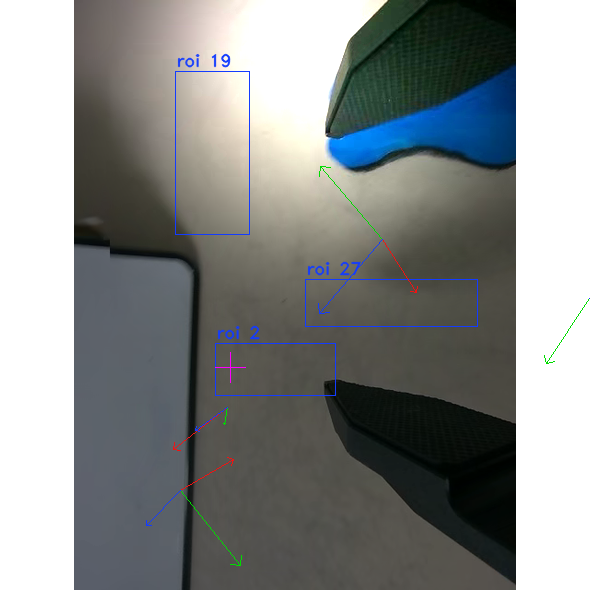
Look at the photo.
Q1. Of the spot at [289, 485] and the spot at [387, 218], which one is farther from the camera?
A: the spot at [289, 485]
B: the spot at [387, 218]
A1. A

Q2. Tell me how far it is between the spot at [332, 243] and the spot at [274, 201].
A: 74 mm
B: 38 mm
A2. B

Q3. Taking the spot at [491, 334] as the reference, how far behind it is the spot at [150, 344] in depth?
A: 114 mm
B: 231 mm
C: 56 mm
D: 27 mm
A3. C

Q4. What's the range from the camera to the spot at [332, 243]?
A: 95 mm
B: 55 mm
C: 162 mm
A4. C

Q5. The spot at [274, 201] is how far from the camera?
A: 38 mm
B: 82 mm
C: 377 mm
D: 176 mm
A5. D

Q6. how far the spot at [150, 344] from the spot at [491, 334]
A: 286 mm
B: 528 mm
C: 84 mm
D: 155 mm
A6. D

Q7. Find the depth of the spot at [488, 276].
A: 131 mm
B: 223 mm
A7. A

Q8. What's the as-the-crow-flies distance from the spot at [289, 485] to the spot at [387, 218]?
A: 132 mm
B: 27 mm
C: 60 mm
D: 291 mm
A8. A

